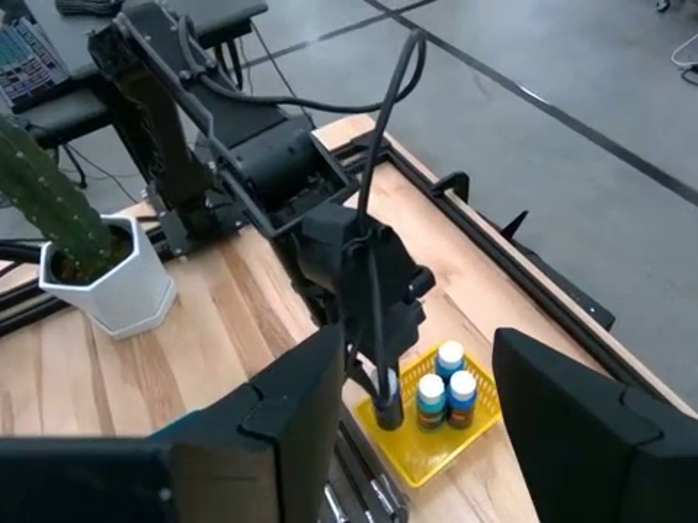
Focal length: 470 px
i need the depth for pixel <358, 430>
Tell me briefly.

Looks like 0.58 m.

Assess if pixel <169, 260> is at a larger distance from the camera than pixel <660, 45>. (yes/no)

No

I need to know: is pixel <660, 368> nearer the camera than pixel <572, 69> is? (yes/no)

Yes

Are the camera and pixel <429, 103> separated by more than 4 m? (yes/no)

No

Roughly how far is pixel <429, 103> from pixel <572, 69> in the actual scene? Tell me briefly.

Around 0.88 m, point to point.

